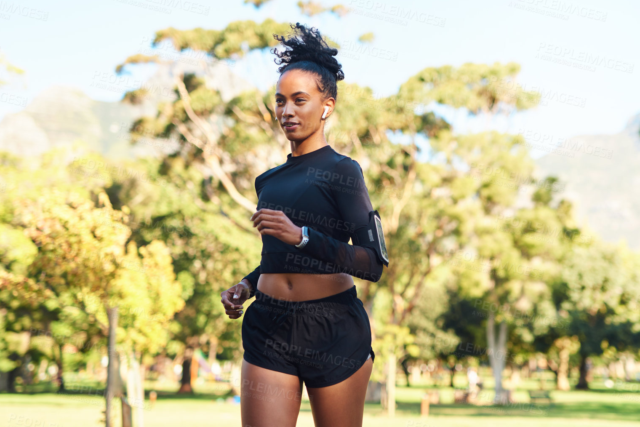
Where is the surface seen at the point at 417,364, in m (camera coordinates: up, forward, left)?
(-15.89, 64.89, -10.23)

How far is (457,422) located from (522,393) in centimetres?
2556

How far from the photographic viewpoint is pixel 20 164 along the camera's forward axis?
31.9 m

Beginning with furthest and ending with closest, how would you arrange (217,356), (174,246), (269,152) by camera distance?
(217,356), (174,246), (269,152)

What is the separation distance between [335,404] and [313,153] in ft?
3.26

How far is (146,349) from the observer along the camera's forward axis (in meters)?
14.7

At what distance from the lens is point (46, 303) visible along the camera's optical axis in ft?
95.7

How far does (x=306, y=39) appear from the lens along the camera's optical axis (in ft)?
8.85

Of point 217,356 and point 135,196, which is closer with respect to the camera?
point 135,196

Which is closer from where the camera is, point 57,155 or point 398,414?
point 398,414

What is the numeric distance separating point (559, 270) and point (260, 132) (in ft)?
61.5

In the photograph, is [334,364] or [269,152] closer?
[334,364]

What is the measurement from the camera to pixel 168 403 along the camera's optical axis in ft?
109

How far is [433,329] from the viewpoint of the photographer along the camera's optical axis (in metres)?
48.6

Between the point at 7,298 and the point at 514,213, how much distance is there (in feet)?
82.5

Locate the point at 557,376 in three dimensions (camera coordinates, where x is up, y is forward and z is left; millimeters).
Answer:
(-15081, 57354, -21919)

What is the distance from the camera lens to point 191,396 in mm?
40360

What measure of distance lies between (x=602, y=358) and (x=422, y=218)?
109 feet

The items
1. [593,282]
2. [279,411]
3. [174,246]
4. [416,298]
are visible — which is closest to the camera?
[279,411]

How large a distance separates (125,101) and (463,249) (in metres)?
15.0

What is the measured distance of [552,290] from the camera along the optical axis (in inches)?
1704

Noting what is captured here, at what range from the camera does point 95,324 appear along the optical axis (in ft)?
66.9

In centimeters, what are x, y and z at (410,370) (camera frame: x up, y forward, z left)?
(-1921, 7567, -1105)
